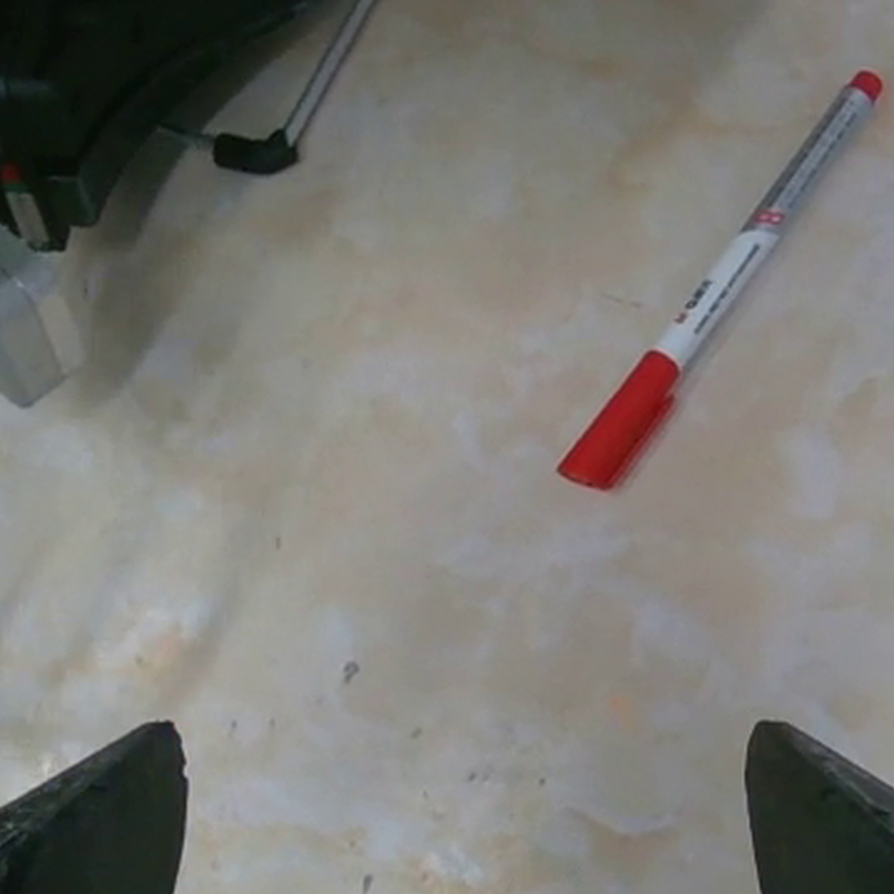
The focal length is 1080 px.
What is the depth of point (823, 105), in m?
0.31
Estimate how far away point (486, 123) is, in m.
0.33
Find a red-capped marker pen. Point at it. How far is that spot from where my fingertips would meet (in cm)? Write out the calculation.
Where the fingertips would meet: at (468, 754), depth: about 14.9 cm
Red-capped marker pen: at (593, 466), depth: about 28.6 cm
Forward = object depth - fingertip depth = 28.6 - 14.9 = 13.7 cm
Right of the fingertips: about 3.0 cm
Down from the fingertips: about -5.7 cm
Straight-line distance = sqrt(forward^2 + right^2 + down^2) = sqrt(13.7^2 + 3.0^2 + (-5.7)^2) = 15.1 cm
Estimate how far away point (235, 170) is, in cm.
34.0
